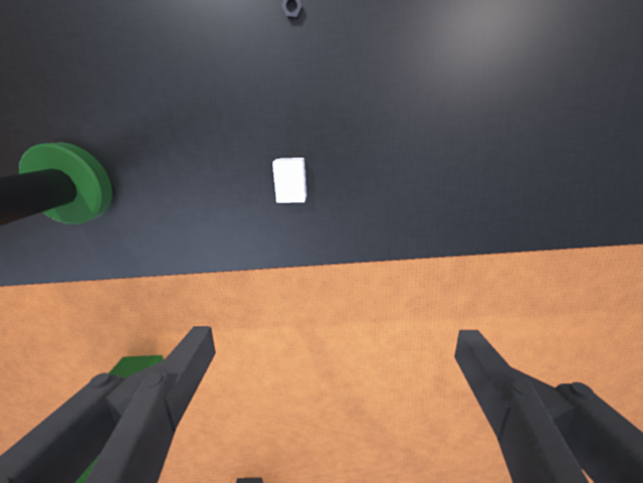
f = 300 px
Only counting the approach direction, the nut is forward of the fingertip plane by 23.4 centimetres.
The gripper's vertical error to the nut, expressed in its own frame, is 17.0 centimetres up.
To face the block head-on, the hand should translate 4.6 centimetres left and 2.2 centimetres up.
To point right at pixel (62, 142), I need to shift 30.1 centimetres left and 5.8 centimetres up.
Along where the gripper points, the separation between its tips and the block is 22.1 centimetres.
